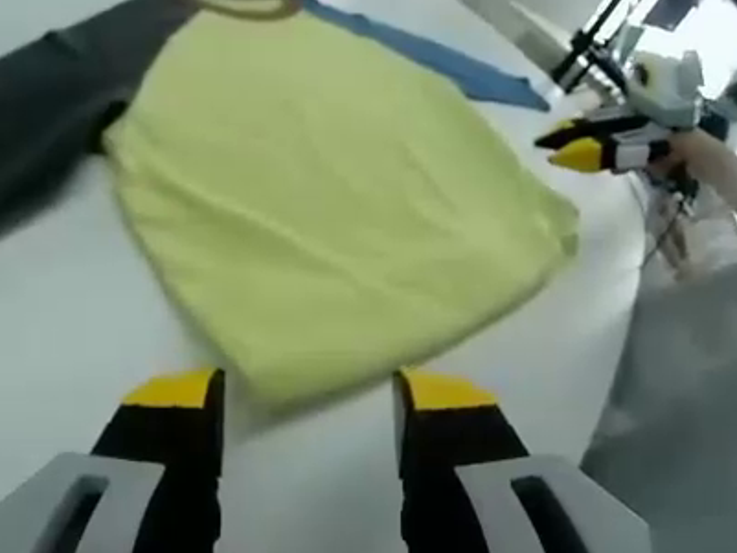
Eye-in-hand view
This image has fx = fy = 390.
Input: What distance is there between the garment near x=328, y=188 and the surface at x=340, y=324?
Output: 83 mm.
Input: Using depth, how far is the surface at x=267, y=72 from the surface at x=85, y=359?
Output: 225 mm.
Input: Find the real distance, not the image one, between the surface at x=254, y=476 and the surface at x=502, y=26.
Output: 5274 mm.
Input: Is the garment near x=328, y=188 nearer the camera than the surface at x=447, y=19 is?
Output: Yes.
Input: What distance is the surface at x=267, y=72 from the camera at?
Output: 244 mm.
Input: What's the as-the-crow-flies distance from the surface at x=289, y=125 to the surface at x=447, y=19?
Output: 579 mm.
